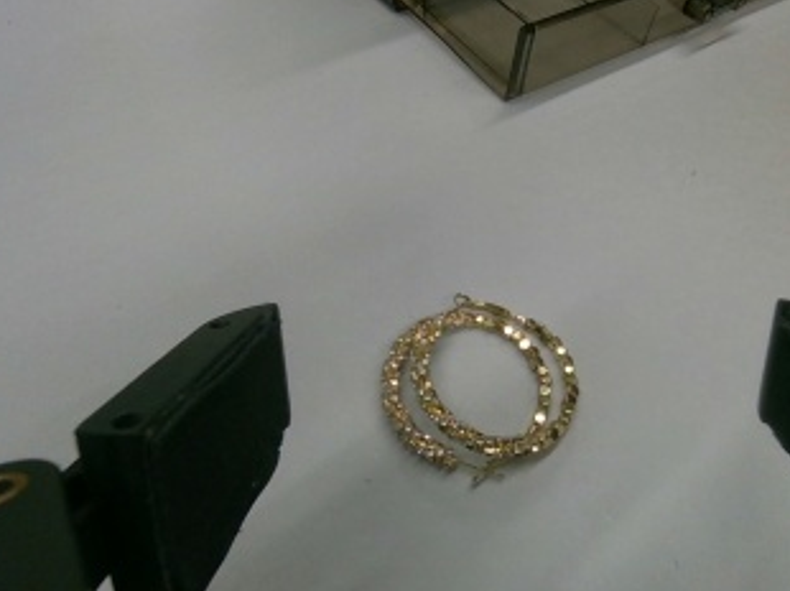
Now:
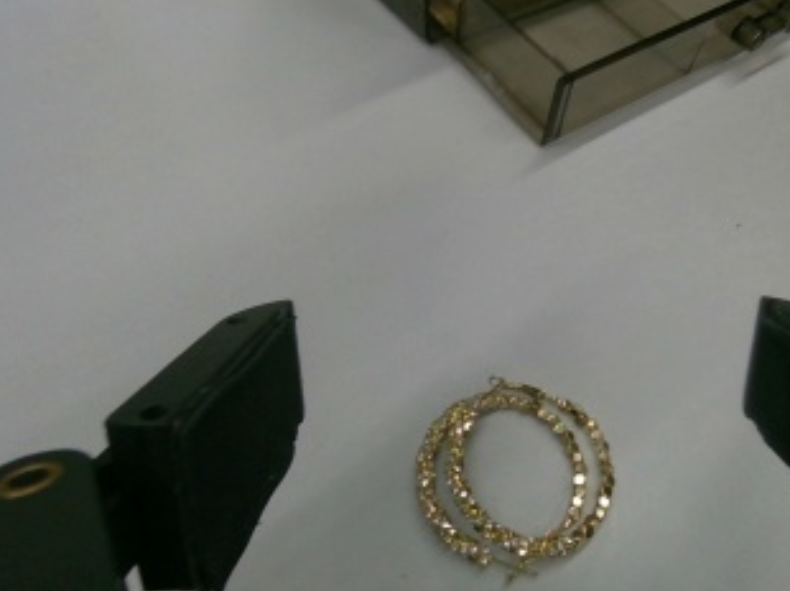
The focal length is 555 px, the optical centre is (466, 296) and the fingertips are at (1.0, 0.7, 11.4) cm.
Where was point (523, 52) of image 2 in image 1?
[489, 11]
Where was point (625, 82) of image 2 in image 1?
[584, 49]
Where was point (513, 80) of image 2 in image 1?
[478, 41]
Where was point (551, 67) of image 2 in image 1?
[513, 18]
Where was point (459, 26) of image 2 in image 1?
out of view
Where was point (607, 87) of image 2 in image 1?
[567, 52]
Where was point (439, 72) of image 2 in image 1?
[407, 37]
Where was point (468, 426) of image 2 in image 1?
[433, 338]
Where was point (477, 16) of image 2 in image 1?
out of view
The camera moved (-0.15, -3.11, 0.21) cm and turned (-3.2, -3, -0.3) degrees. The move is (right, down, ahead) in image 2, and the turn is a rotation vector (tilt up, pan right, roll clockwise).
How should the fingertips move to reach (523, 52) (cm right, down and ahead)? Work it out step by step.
Match in image 1: (489, 11)
Lens distortion: small
Corrected for the turn = (489, 11) rotated by (3.2, 3, 0.3) degrees = (521, -30)
Disparity in y = -30 − 52 = -82 px
Pixels from centre = -30 − 296 = -326 px
Depth = (focal length × move down − pixels from centre × move ahead) / disparity = (555 × (-3.11) − (-326) × 0.21) / (-82) = (-1726.05 − (-68.46)) / (-82) = -1657.59 / (-82) = 20.2 cm
Right of the camera = (x − centre x) × depth / focal length = (523 − 466) × 20.2 / 555 = 2.1 cm
Down from the camera = (y − centre y) × depth / focal length = (52 − 296) × 20.2 / 555 = -8.9 cm
From the fingertips = (right, down, depth) − fingertips = (2.1, -8.9, 20.2) − (1.0, 0.7, 11.4) = (1.1, -9.6, 8.8) cm
Between the fingers? no
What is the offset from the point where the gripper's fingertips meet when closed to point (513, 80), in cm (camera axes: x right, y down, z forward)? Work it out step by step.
Match in image 1: (478, 41)
Lens distortion: small
Corrected for the turn = (478, 41) rotated by (3.2, 3, 0.3) degrees = (509, 2)
Disparity in y = 2 − 80 = -78 px
Pixels from centre = 2 − 296 = -294 px
Depth = (focal length × move down − pixels from centre × move ahead) / disparity = (555 × (-3.11) − (-294) × 0.21) / (-78) = (-1726.05 − (-61.74)) / (-78) = -1664.31 / (-78) = 21.3 cm
Right of the camera = (x − centre x) × depth / focal length = (513 − 466) × 21.3 / 555 = 1.8 cm
Down from the camera = (y − centre y) × depth / focal length = (80 − 296) × 21.3 / 555 = -8.3 cm
From the fingertips = (right, down, depth) − fingertips = (1.8, -8.3, 21.3) − (1.0, 0.7, 11.4) = (0.8, -9.0, 9.9) cm
Between the fingers? no
